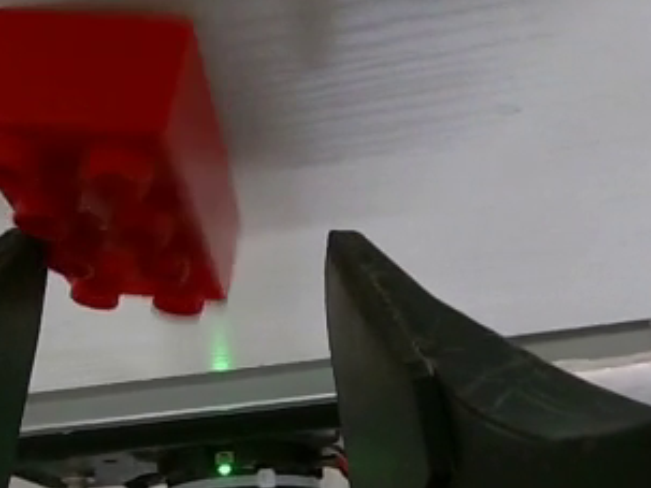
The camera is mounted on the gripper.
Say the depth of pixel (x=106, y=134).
It's 10.7 cm away.
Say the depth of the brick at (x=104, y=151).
It's 10.9 cm away.
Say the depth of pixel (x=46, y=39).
It's 11.3 cm away.
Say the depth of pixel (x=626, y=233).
It's 21.4 cm away.
